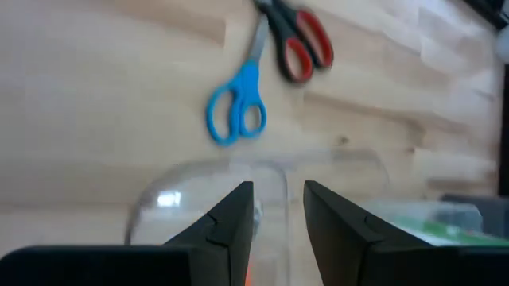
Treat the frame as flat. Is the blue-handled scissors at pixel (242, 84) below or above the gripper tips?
above
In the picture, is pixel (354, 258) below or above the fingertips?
below
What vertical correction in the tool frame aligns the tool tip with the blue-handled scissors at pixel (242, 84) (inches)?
up 1.1
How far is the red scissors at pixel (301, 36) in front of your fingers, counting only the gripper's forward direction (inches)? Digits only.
7.7
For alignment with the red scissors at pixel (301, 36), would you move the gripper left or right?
right
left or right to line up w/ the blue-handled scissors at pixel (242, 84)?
left
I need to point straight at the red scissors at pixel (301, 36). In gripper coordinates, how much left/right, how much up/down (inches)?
right 1.4; up 2.8
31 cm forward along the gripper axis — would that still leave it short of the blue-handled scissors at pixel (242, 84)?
no
